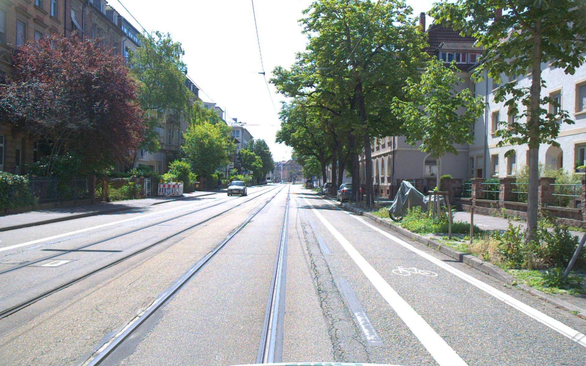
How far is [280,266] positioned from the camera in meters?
9.35

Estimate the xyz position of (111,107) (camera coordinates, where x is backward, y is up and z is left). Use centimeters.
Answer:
(-2789, 392, 1056)

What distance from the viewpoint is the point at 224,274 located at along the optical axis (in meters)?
8.09

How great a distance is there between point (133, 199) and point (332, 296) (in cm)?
3010

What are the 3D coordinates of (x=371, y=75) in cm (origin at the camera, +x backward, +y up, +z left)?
(-2966, 601, -443)

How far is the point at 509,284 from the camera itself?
7976 millimetres

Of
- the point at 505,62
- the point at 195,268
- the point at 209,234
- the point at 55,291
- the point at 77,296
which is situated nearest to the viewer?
the point at 77,296

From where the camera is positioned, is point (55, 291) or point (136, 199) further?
point (136, 199)

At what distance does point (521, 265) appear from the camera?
9.01 metres

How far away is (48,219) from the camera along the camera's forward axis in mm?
17871

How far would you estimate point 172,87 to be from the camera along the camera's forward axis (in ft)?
141

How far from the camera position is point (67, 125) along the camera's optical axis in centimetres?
2397

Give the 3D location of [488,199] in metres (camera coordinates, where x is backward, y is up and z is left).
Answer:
(-21.92, -0.83, -8.46)

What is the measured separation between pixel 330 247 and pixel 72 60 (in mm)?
18909

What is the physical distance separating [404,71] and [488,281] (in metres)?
21.9

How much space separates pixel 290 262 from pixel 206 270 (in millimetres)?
1702

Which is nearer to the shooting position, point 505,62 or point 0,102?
point 505,62

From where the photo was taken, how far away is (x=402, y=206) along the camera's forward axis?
19.0m

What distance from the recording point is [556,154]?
2839 cm

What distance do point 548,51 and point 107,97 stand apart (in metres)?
21.8

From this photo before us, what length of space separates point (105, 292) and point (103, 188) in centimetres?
2448

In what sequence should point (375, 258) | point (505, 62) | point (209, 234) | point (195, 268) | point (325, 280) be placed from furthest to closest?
point (209, 234), point (505, 62), point (375, 258), point (195, 268), point (325, 280)

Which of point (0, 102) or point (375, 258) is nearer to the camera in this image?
point (375, 258)
